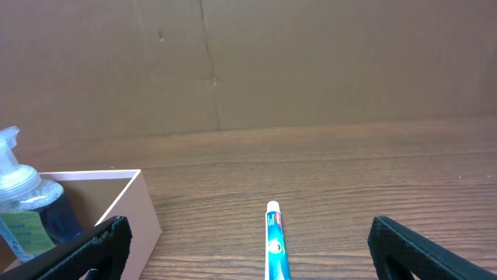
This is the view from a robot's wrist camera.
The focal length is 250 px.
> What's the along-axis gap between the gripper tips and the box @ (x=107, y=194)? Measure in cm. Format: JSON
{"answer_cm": 19.4}
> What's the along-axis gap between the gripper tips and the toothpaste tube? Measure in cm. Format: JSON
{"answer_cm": 12.2}
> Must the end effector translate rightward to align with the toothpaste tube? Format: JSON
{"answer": true}
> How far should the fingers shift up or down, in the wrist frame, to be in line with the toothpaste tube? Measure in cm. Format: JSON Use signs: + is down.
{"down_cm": 16.3}
